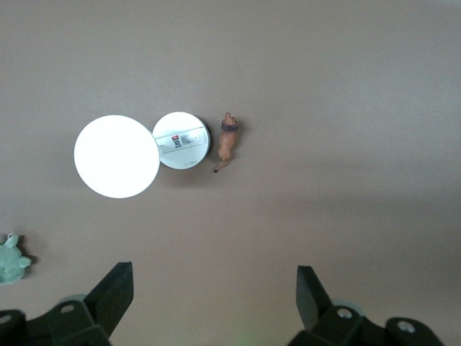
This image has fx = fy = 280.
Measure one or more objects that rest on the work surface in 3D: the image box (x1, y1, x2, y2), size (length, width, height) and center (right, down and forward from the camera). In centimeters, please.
- brown toy animal: [214, 112, 238, 173], [12.0, 3.2, 7.3], [-0.8, -5.6, 57.0] cm

